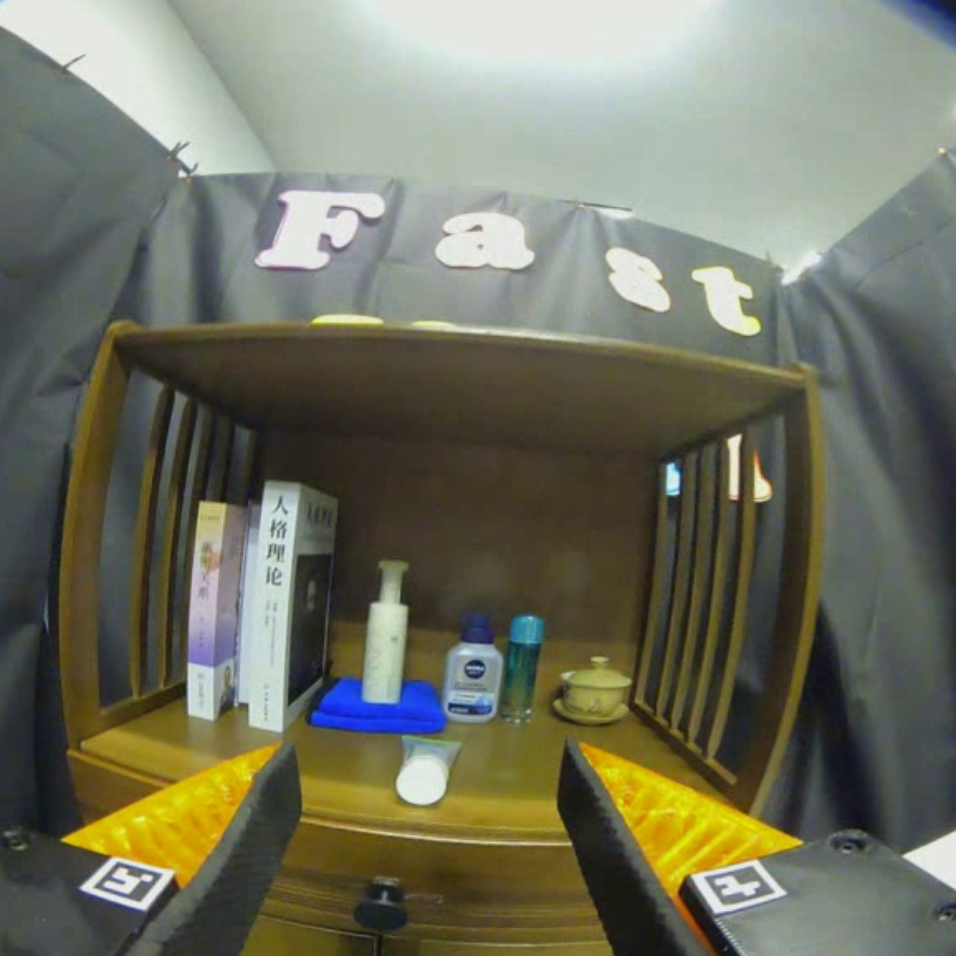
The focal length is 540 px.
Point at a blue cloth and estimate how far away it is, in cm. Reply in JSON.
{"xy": [406, 717], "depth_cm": 51.4}
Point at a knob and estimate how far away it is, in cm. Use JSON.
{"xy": [384, 915], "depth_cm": 29.2}
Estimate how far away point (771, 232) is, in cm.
126.7
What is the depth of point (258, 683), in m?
0.470
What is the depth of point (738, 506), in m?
0.437
